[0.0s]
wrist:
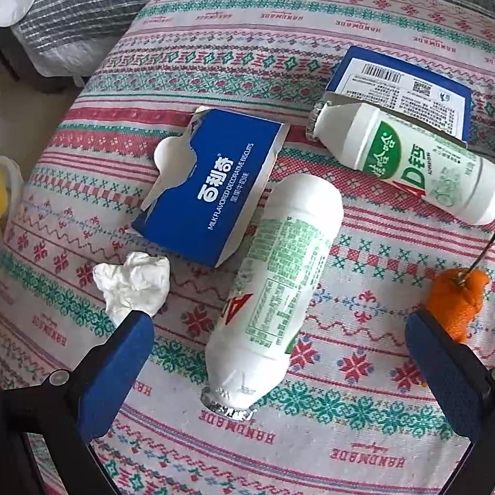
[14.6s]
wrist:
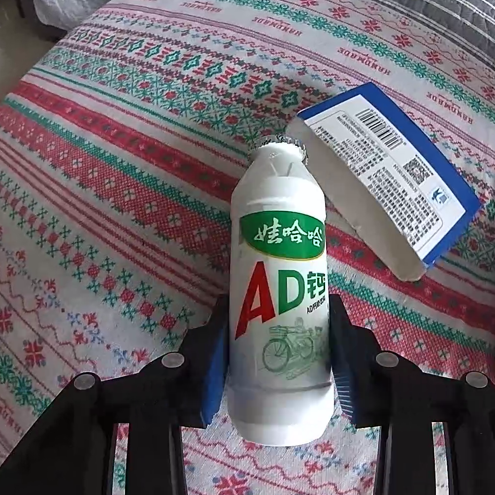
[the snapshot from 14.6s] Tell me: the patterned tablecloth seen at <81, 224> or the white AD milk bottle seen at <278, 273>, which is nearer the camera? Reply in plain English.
Measured from the camera, the closer of the patterned tablecloth seen at <81, 224> and the white AD milk bottle seen at <278, 273> is the white AD milk bottle.

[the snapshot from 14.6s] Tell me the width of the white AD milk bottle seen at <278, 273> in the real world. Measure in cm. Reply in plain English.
The white AD milk bottle seen at <278, 273> has a width of 3.3 centimeters.

